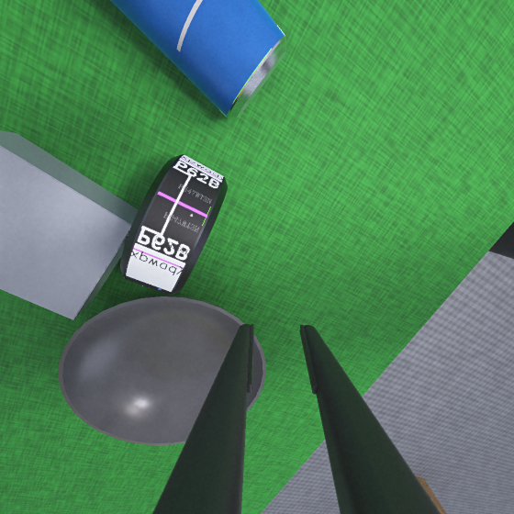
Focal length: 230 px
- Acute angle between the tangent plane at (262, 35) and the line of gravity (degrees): 69 deg
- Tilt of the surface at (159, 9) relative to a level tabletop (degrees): 40 deg
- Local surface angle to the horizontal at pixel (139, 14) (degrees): 63 deg
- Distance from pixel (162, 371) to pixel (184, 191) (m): 0.207 meters
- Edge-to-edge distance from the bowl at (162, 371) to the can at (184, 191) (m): 0.011 meters
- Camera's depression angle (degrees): 67 deg
